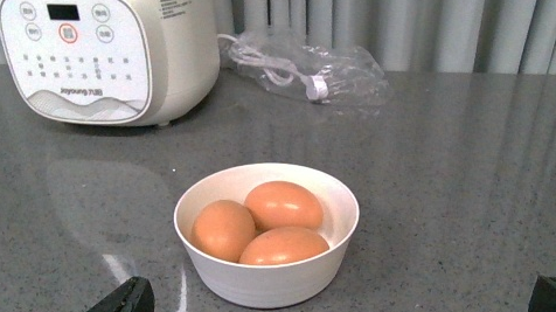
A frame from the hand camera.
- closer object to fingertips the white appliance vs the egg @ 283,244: the egg
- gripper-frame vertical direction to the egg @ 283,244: down
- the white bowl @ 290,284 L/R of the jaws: left
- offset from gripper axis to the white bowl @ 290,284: left: 0.011 m and down: 0.114 m
